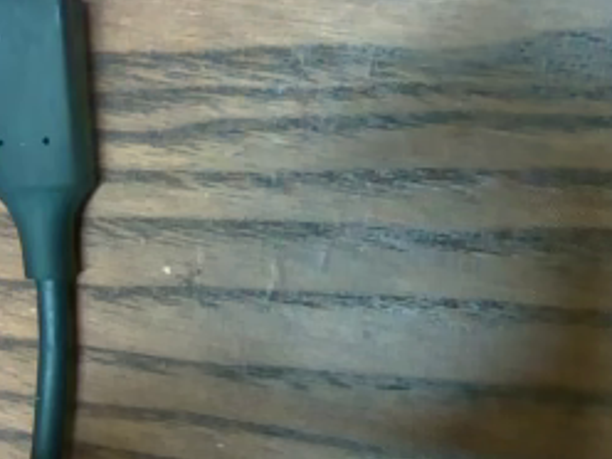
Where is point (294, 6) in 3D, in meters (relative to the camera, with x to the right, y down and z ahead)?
(-0.001, -0.028, 0.103)

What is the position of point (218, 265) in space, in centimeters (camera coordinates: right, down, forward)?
(-1.1, 0.5, 10.7)

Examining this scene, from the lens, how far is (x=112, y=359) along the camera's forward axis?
0.112m

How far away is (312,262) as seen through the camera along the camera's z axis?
0.104 m

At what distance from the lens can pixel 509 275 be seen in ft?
0.318

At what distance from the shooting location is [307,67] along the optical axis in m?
0.103

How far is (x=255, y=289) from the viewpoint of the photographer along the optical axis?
10.6 centimetres

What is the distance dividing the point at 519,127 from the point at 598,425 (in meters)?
0.038

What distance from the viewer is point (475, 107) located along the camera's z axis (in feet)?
0.319

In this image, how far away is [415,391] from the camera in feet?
0.330

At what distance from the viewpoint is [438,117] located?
0.323 ft

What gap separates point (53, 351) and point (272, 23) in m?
0.053

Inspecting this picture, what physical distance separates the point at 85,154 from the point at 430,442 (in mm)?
58

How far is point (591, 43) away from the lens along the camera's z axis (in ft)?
0.306

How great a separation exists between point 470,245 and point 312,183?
0.021m

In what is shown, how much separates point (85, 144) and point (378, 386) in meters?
0.050

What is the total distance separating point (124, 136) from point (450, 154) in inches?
1.71

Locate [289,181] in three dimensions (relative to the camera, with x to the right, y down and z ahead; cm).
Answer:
(-0.2, -0.6, 10.4)
